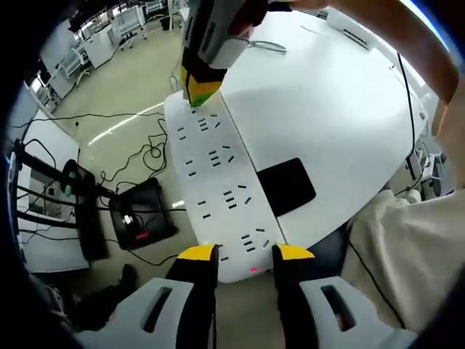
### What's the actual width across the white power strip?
7.2 centimetres

